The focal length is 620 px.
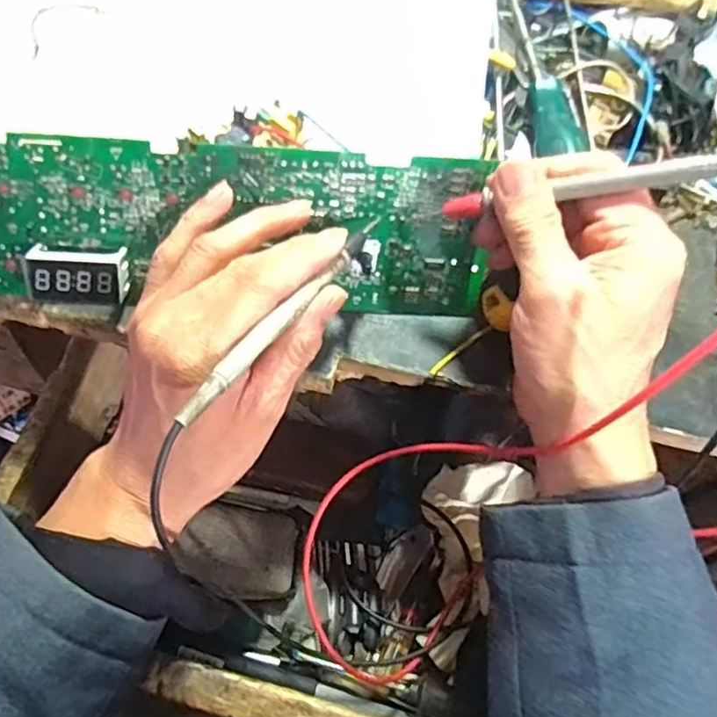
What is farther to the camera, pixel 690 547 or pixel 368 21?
pixel 368 21

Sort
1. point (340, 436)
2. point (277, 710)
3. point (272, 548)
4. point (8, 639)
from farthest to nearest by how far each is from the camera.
point (340, 436)
point (272, 548)
point (277, 710)
point (8, 639)

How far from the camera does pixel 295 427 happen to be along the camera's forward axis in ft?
1.545

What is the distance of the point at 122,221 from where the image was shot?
11.68 inches

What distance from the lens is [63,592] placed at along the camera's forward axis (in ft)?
0.857

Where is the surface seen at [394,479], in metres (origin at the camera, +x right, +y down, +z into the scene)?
(0.025, 0.088, 0.466)

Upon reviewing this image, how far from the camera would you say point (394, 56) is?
41.9cm

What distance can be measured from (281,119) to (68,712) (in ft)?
1.108

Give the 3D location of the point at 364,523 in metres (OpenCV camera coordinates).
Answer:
(0.002, 0.119, 0.461)

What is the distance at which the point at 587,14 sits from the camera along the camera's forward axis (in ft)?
1.463

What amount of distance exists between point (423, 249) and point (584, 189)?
0.274 ft

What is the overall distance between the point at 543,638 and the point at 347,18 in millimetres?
413

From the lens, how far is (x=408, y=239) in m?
0.319

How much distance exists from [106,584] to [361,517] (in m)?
0.223

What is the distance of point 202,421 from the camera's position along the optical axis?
26.1 cm

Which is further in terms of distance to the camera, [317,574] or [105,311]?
[317,574]

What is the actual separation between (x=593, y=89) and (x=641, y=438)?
26.3 cm

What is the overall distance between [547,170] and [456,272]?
0.244 ft

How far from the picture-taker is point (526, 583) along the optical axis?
28.5cm

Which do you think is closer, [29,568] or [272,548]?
[29,568]

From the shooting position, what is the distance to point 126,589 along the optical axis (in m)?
0.273

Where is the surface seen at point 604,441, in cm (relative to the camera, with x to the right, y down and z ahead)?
(9.9, 3.3, 26.4)

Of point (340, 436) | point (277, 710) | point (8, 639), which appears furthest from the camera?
point (340, 436)
